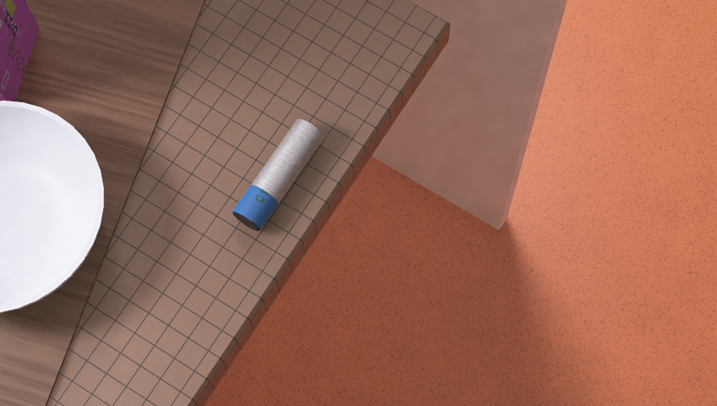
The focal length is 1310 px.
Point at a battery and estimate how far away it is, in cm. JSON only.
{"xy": [278, 174], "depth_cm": 71.5}
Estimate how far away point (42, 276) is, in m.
0.71
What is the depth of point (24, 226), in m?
0.72
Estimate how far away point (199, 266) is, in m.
0.72
